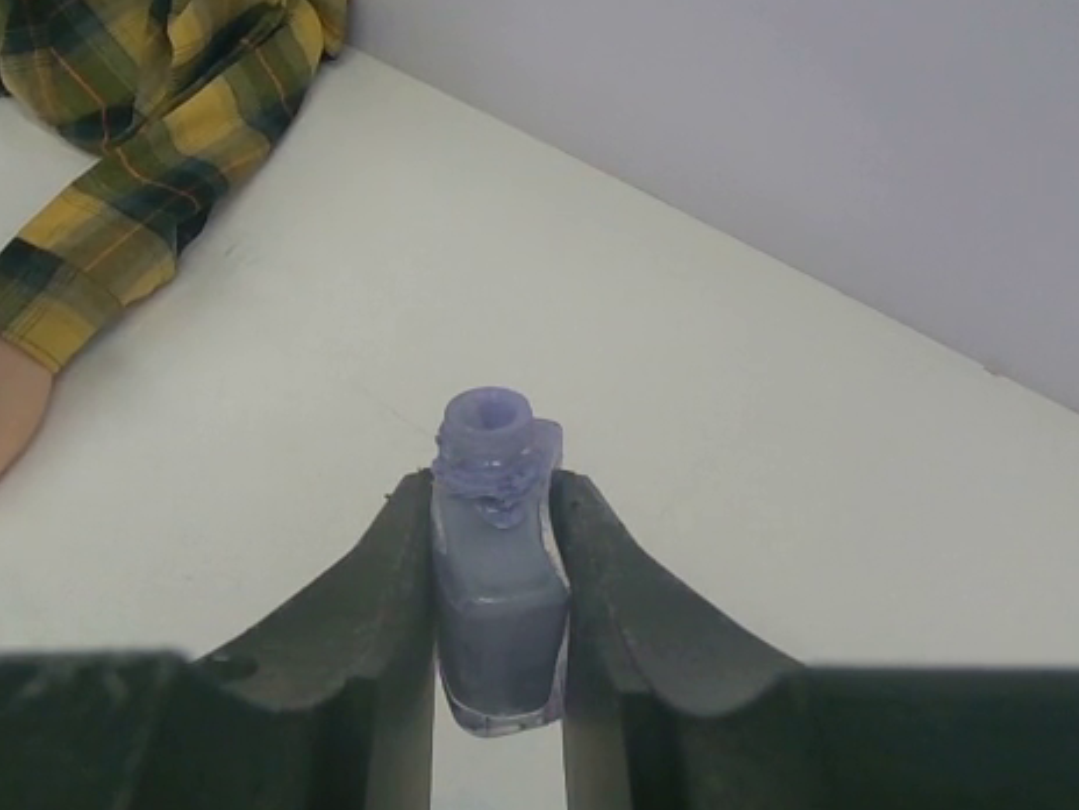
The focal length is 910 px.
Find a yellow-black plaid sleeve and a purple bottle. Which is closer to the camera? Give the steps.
Yellow-black plaid sleeve: pixel (159, 3), depth ≈ 62.5 cm
Purple bottle: pixel (498, 569), depth ≈ 11.5 cm
Comparison: 11.5 < 62.5
Closer: purple bottle
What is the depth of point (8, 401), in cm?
47.7
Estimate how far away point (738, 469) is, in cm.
49.6
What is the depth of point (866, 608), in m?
0.447
